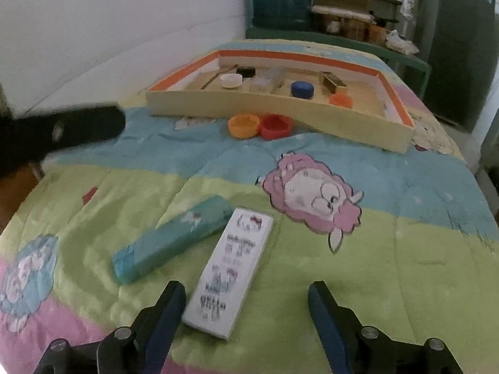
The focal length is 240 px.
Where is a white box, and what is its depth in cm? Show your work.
Location: (232, 277)
Edges: (207, 262), (252, 280)
Span in pixels = √((252 − 207)² + (280 − 262)²) = 48 px
Physical span ≈ 2.6 cm
Distance from the camera = focal length × physical span ÷ span in pixels = 240 × 2.6 ÷ 48 = 13.0 cm
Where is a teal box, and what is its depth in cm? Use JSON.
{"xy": [175, 242], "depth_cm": 13.5}
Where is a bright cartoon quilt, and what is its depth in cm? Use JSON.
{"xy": [389, 267], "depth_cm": 13.0}
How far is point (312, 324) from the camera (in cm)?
11.2
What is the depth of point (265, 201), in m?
0.165
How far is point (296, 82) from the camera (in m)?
0.270
